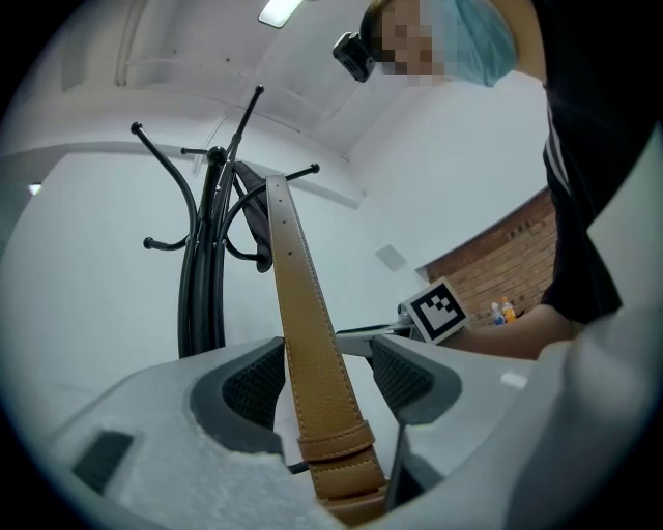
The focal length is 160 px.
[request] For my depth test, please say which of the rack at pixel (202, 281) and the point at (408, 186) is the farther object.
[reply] point at (408, 186)
